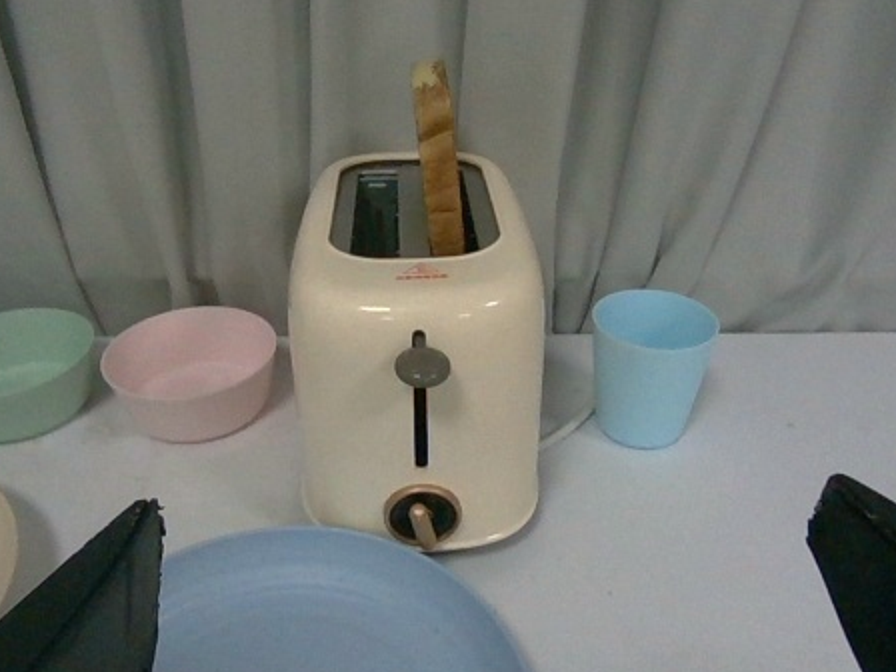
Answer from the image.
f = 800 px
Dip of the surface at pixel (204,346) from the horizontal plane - 65 deg
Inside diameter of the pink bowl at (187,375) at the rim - 0.107 meters
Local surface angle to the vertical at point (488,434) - 2 deg
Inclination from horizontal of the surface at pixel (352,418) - 87 deg
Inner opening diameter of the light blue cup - 0.069 meters
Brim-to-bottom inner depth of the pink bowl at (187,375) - 0.041 meters
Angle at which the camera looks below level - 32 deg
